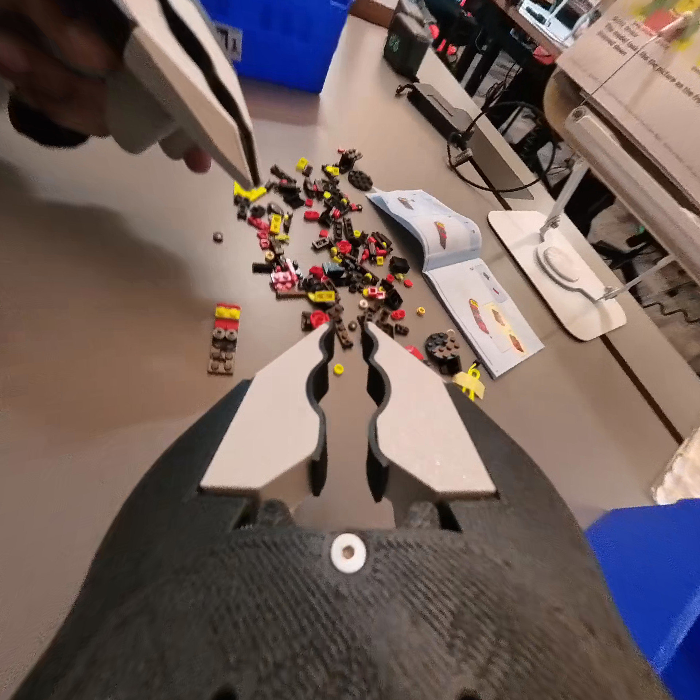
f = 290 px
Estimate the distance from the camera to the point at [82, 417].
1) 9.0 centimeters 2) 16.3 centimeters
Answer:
2
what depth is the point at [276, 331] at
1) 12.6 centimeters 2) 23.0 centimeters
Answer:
2
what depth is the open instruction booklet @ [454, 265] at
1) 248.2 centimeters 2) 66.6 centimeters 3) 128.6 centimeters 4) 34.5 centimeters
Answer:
4
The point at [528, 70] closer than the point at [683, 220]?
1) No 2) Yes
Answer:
1
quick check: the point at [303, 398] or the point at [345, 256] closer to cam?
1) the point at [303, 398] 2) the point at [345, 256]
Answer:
1
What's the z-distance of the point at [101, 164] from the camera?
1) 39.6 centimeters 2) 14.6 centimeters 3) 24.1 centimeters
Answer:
3
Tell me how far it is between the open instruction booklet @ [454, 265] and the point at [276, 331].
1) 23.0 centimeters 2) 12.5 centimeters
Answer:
1
